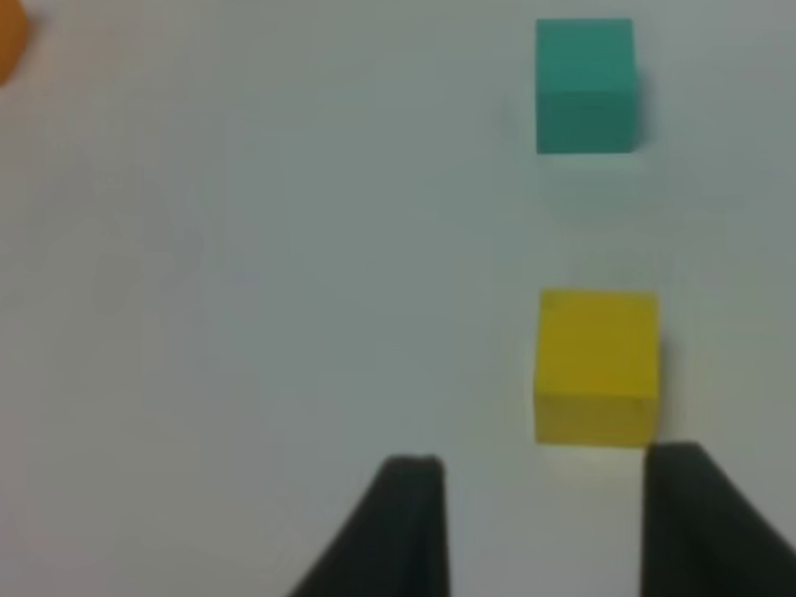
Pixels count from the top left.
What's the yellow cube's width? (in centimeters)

3.9 centimeters

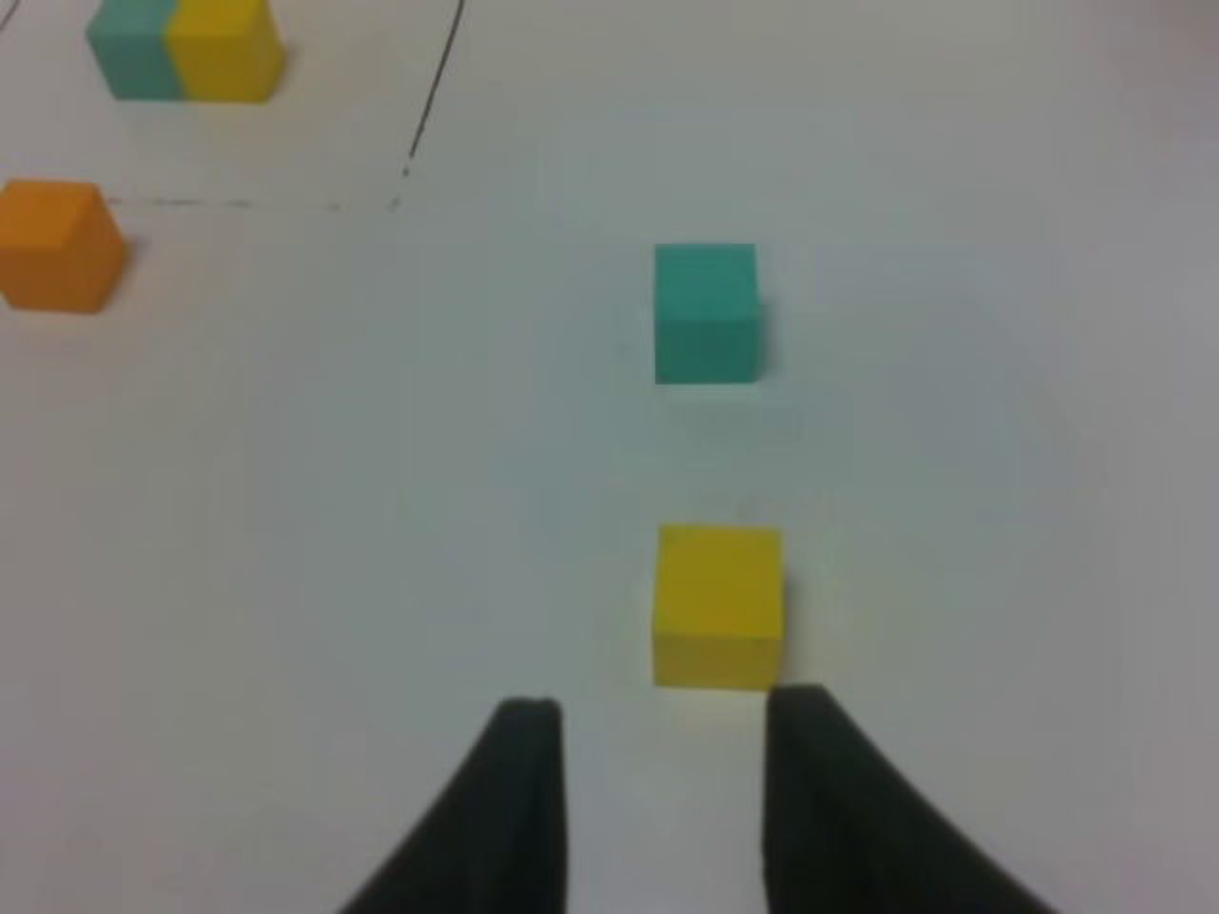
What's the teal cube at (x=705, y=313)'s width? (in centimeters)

3.8 centimeters

